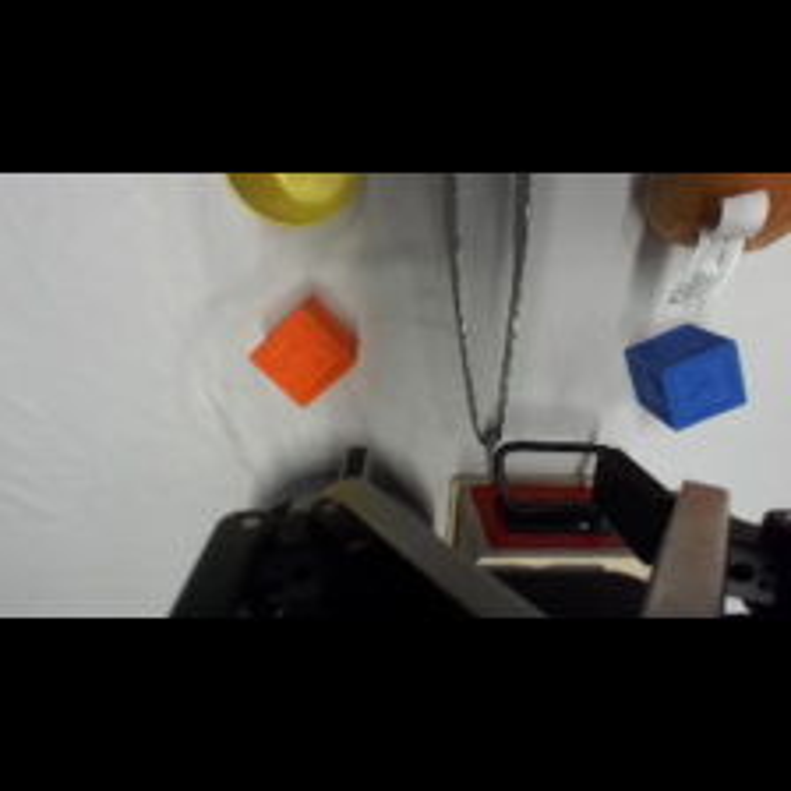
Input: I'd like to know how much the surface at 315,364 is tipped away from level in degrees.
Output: 3°
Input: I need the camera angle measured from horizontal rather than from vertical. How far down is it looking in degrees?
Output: 69°
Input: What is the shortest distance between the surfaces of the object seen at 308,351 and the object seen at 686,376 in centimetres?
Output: 23 centimeters
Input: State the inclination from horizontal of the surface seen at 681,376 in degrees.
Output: 2°
